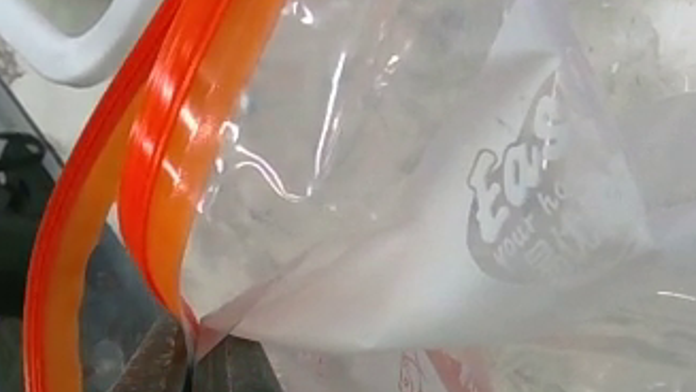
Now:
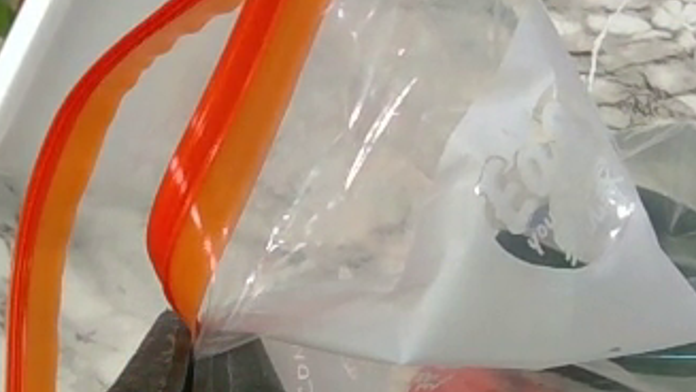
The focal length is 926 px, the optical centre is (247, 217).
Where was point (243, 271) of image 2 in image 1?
moved
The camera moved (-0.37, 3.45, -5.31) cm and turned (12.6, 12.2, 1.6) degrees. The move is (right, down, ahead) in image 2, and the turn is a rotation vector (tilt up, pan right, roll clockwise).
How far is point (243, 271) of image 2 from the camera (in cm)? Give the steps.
In image 1: it moved, so can't triangulate
Depth by eye ≈ 12.4 cm
